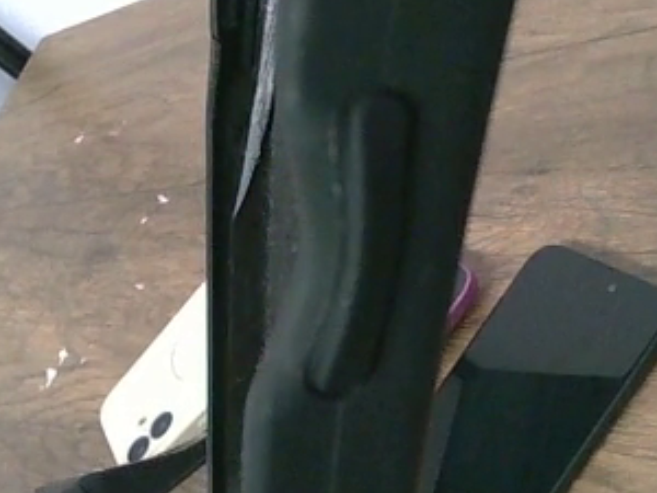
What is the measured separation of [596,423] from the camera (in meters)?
0.30

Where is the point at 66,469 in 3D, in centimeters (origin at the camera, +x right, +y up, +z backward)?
(-15.4, -13.1, -49.8)

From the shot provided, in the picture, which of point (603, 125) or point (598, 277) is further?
point (603, 125)

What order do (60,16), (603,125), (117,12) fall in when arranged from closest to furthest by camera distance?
(603,125), (117,12), (60,16)

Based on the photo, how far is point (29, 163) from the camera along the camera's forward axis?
2.566ft

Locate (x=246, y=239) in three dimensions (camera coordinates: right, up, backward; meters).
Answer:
(-0.010, 0.001, -0.103)

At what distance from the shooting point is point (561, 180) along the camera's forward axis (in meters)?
0.38

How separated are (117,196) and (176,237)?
0.11 m

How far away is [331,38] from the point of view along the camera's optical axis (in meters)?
0.04

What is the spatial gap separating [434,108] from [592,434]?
28.0 cm

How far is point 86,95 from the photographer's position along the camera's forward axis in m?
0.78

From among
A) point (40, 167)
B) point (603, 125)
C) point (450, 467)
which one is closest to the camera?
point (450, 467)

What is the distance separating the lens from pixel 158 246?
0.56 metres

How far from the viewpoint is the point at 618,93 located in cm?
38.4

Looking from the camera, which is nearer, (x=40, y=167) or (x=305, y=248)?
(x=305, y=248)

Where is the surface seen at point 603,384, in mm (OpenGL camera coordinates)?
(99, -50, -305)

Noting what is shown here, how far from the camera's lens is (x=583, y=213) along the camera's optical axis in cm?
36.2

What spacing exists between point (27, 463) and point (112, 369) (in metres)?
0.08

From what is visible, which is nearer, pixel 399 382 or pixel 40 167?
pixel 399 382

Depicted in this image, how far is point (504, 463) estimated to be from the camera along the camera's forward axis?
0.31 meters

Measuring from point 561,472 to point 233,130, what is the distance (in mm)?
239

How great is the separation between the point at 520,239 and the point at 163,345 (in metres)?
0.21

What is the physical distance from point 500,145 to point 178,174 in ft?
0.86
